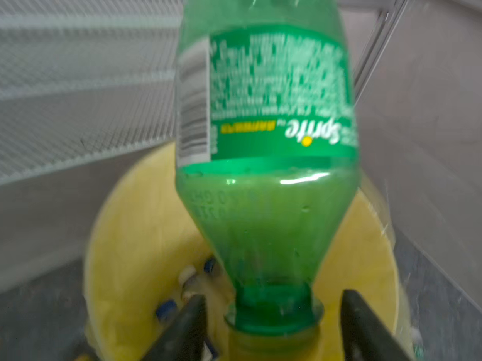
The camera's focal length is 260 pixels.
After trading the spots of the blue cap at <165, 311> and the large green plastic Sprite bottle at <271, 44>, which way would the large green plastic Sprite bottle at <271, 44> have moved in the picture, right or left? left
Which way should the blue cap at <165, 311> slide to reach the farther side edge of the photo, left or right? right
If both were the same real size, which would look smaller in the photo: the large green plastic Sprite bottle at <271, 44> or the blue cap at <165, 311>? the blue cap
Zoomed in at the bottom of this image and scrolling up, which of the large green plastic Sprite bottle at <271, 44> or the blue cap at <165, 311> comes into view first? the blue cap
